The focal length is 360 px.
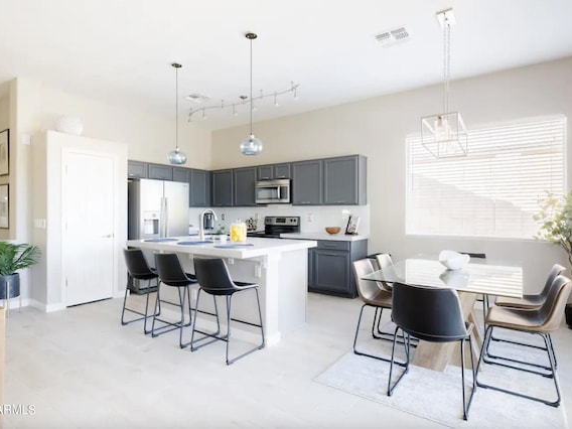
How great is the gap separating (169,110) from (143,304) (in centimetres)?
318

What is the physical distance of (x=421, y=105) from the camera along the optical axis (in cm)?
494

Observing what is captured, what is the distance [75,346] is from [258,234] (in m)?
3.41

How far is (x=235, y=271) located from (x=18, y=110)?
11.7 ft

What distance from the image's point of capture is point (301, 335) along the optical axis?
3.50 m

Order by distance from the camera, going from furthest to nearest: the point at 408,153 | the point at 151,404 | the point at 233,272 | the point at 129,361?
the point at 408,153 → the point at 233,272 → the point at 129,361 → the point at 151,404

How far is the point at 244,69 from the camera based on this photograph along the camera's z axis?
4.33 metres

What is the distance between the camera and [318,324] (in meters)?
3.86

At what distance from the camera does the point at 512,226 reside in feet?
14.4

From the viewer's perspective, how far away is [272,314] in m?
3.31

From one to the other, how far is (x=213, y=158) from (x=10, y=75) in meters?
3.53

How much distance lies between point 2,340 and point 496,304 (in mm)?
3420

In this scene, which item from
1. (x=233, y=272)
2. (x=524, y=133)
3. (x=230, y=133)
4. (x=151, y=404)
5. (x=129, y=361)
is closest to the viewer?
(x=151, y=404)

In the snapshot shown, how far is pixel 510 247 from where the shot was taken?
14.3 feet

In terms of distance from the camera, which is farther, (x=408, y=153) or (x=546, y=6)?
(x=408, y=153)

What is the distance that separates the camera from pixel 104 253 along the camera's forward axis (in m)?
4.95

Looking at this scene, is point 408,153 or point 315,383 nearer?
point 315,383

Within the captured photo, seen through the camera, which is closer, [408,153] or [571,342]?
[571,342]

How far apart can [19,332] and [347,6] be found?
4.35 meters

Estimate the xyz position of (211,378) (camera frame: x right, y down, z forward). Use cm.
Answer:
(-54, 120, 263)

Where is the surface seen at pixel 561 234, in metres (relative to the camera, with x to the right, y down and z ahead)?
(2.86, 0.20, 3.74)

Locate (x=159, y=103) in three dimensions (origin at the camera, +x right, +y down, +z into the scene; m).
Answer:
(-1.97, -1.73, 5.61)

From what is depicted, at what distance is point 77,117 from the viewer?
16.4 feet
